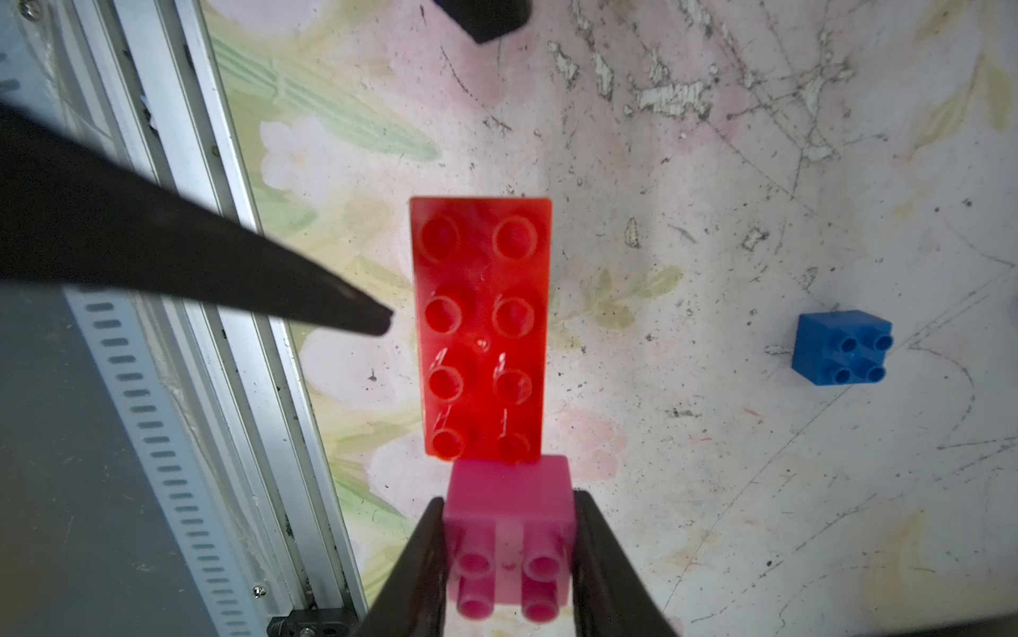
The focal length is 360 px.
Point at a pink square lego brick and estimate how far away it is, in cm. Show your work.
Position in the image: (510, 509)
Edges: (446, 543), (574, 537)
Apparent size = √((574 - 446)² + (543 - 537)²) = 128 px
True size ≈ 3.0 cm
Distance = focal length × true size / apparent size = 360 × 3.0 / 128 = 8.4 cm
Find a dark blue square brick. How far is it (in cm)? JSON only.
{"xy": [843, 341], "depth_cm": 17.6}
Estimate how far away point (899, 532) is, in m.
0.24
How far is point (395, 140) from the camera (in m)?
0.18
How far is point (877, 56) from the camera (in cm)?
16.1
